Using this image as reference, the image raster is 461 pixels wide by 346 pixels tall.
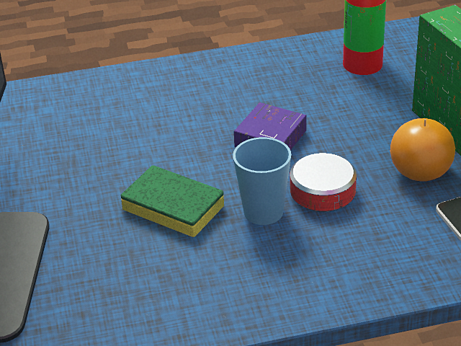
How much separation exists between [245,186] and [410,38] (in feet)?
1.67

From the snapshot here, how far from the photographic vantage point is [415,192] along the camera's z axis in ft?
4.57

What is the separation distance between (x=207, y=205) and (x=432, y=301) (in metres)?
0.30

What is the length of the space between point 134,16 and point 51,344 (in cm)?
242.7

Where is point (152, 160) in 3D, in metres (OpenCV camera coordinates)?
(-0.107, -0.017, 1.467)

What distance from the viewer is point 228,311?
4.058ft

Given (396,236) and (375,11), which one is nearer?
(396,236)

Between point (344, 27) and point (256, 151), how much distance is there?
0.33m

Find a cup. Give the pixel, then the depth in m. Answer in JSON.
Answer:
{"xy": [265, 184], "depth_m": 1.302}

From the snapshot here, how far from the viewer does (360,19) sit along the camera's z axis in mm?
1553

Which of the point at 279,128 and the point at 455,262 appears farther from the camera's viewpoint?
the point at 279,128

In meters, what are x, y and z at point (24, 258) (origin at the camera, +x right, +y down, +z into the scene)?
(-0.250, 0.104, 1.307)

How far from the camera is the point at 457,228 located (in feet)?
4.33

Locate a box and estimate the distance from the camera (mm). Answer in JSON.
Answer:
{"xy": [271, 125], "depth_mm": 1471}

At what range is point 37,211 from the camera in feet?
4.57

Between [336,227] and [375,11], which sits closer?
[336,227]

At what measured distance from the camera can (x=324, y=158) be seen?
1.40 meters

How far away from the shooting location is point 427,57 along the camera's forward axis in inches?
57.06

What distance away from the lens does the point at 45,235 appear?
134.1 centimetres
